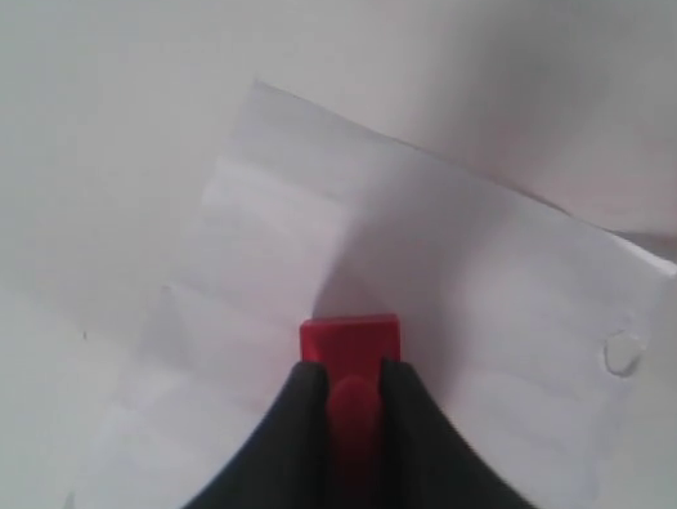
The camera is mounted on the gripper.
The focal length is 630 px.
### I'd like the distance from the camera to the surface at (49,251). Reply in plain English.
The range from the camera to the surface at (49,251) is 16.0 cm.

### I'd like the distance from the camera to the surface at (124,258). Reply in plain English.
The range from the camera to the surface at (124,258) is 15.9 cm.

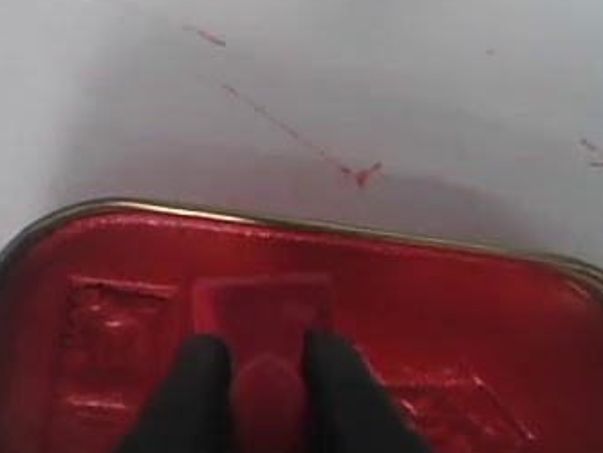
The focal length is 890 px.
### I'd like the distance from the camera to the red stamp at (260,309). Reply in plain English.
The range from the camera to the red stamp at (260,309) is 12.2 cm.

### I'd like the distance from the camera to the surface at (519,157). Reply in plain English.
The range from the camera to the surface at (519,157) is 20.0 cm.

